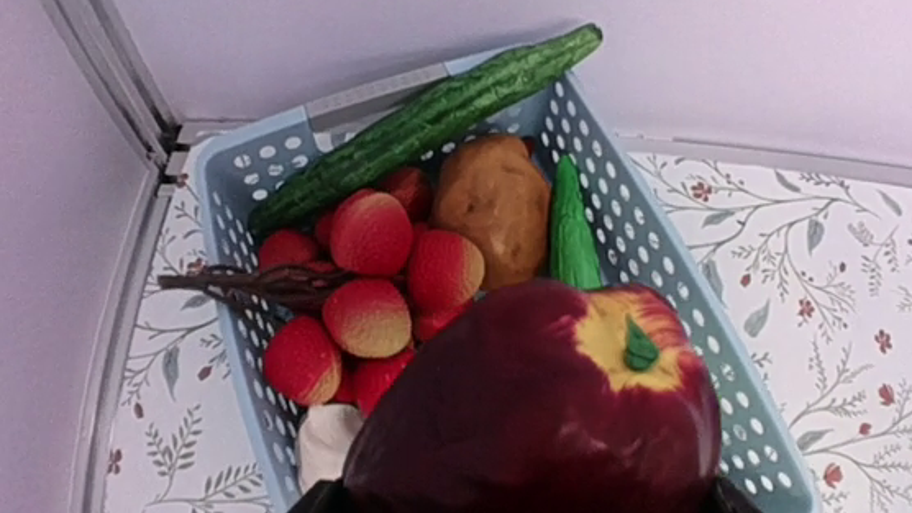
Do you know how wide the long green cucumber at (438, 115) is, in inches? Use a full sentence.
The long green cucumber at (438, 115) is approximately 1.1 in in width.

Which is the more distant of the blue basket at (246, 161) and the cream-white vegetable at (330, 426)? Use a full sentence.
Of the two, the blue basket at (246, 161) and the cream-white vegetable at (330, 426), the farther is the blue basket.

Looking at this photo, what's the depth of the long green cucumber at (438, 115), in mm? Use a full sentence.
Seen from the camera, the long green cucumber at (438, 115) lies at a depth of 281 mm.

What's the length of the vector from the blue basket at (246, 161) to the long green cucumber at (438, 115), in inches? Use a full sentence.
Going straight from the blue basket at (246, 161) to the long green cucumber at (438, 115) covers 4.2 in.

